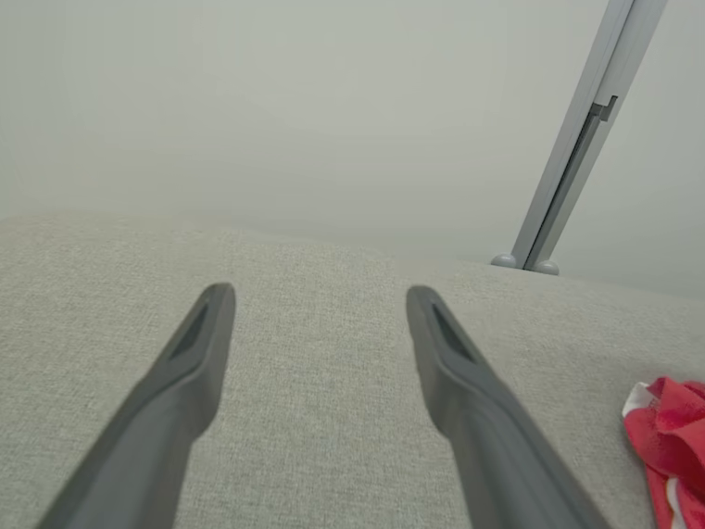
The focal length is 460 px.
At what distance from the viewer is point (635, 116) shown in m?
0.63

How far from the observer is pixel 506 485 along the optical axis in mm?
62

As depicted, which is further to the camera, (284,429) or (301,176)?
(301,176)

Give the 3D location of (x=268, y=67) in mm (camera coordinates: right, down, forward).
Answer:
(-116, -272, 619)

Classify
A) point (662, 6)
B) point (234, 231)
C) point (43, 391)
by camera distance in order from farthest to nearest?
point (662, 6) → point (234, 231) → point (43, 391)

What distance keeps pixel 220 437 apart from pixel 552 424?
185 mm

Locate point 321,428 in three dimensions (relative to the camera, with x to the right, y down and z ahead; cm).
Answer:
(-1.6, 8.6, 23.7)

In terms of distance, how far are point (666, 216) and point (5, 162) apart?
105.1 centimetres

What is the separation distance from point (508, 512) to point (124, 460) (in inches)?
2.06

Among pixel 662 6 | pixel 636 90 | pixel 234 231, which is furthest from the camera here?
pixel 636 90

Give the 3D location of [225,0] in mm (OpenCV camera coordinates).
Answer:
(-165, -344, 581)

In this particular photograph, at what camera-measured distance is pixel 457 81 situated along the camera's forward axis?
61.8 cm

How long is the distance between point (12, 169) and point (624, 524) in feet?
2.95

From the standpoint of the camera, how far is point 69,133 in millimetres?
679

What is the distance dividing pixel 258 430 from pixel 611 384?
0.23m

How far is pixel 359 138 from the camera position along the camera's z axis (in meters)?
0.67

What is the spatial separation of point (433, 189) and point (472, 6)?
246 mm

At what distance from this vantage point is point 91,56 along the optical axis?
0.62 m

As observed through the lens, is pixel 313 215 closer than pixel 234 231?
No

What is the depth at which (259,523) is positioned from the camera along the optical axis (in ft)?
0.63

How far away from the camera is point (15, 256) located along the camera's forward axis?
0.34 m

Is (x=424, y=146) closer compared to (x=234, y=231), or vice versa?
(x=234, y=231)

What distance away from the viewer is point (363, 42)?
1.965 feet
